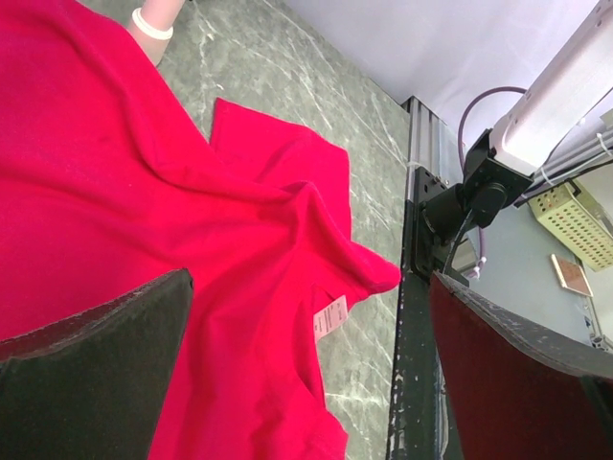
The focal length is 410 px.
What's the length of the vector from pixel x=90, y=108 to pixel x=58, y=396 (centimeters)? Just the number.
29.8

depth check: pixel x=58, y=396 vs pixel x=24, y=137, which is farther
pixel x=24, y=137

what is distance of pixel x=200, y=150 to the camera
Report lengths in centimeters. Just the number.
36.3

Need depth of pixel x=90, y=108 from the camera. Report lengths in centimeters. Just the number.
32.2

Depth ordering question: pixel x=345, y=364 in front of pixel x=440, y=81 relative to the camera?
yes

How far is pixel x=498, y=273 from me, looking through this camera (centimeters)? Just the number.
64.3

